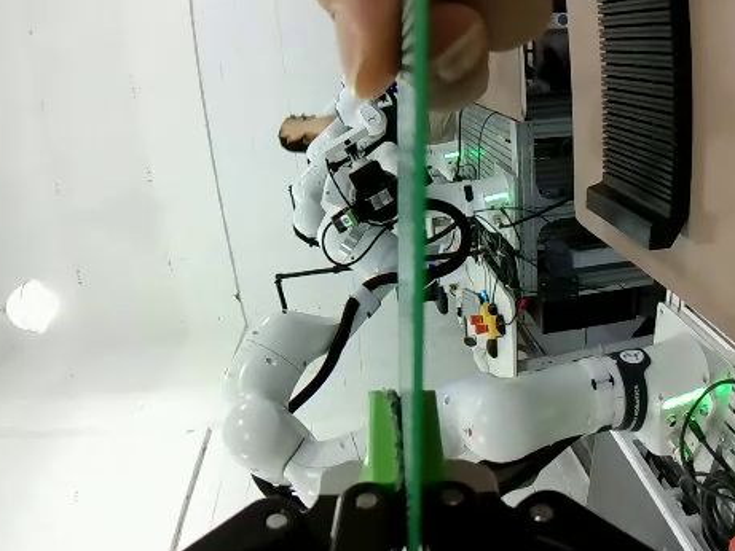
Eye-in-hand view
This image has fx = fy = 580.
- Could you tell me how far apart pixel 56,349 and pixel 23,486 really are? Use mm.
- 2000 mm
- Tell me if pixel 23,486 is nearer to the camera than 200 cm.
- no
